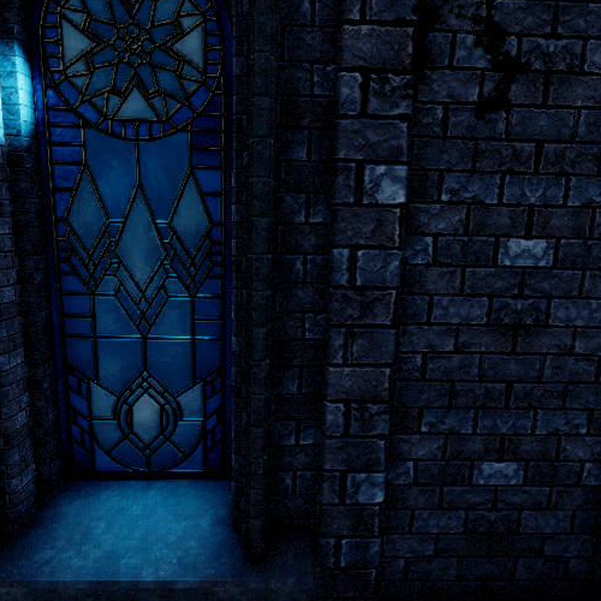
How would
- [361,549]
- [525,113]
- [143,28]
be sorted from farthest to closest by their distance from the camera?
[361,549]
[143,28]
[525,113]

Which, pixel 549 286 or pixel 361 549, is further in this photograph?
pixel 361 549

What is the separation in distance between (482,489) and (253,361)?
187 cm

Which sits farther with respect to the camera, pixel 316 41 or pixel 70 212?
pixel 70 212

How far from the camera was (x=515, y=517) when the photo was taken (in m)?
2.75

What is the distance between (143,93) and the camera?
2.49 metres

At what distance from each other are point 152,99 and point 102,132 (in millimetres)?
401

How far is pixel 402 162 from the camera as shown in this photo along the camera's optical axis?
86.8 inches

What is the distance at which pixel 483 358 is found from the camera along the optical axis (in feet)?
8.27

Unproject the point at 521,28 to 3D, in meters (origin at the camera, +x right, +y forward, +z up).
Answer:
(1.24, 2.17, 1.54)

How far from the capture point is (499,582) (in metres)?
2.84

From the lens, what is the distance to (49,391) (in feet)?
9.07

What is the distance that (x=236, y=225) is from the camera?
223cm

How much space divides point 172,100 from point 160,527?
2.87m

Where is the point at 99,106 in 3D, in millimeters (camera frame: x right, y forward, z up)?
(-1334, 2494, 1286)

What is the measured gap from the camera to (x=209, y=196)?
263 cm

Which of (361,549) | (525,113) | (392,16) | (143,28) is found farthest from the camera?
(361,549)

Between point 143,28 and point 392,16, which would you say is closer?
point 392,16

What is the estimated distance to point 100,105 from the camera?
249 cm

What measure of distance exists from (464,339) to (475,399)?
16.7 inches

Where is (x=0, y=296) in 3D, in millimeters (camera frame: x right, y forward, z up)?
(-1799, 2270, 27)

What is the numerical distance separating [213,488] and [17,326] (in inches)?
70.5

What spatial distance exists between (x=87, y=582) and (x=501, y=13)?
4034mm
